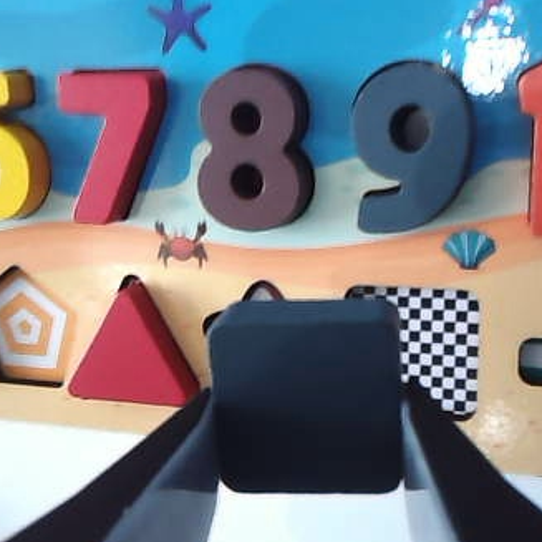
The physical width of the flat dark navy-blue wooden cube comes out to one inch.
The flat dark navy-blue wooden cube has a depth from the camera of four inches.
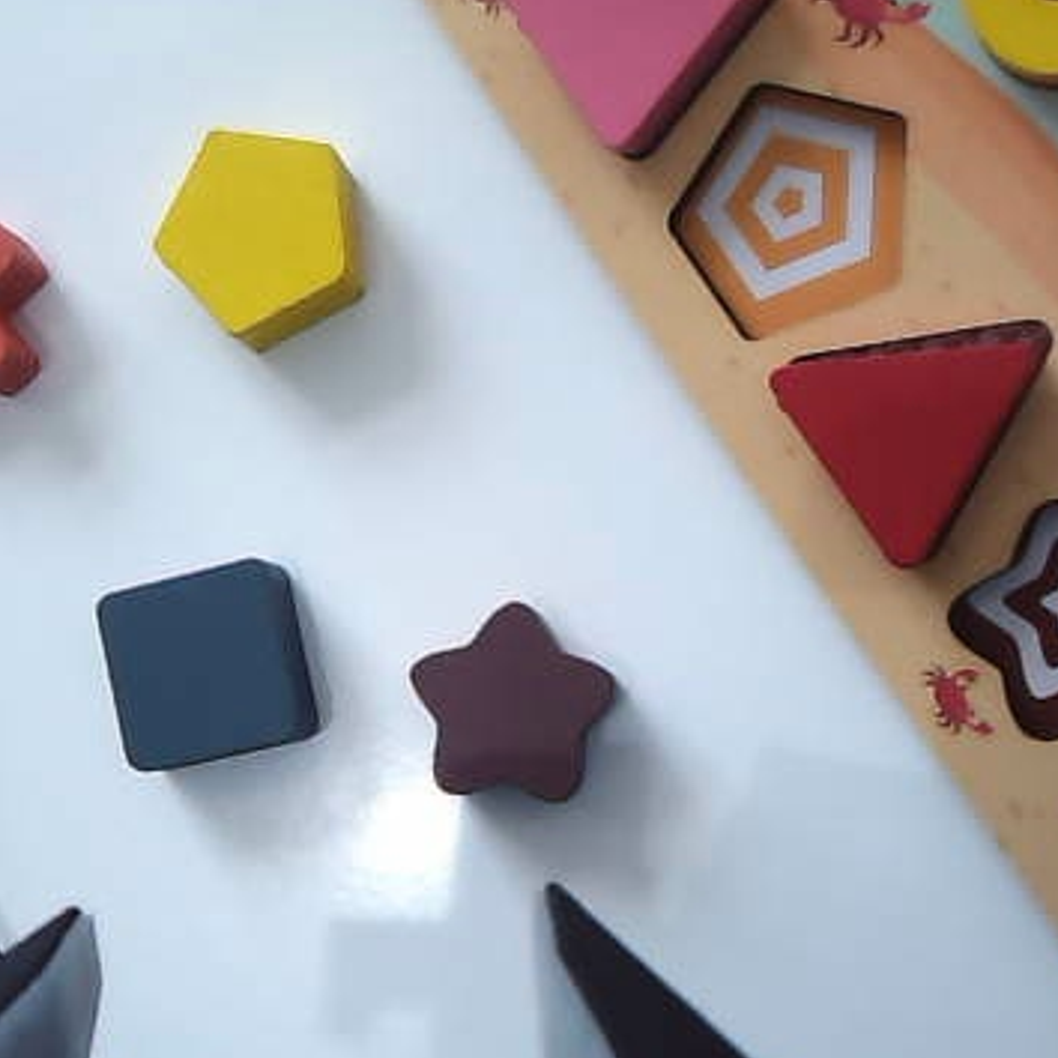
The yellow pentagon has a depth from the camera of ten inches.
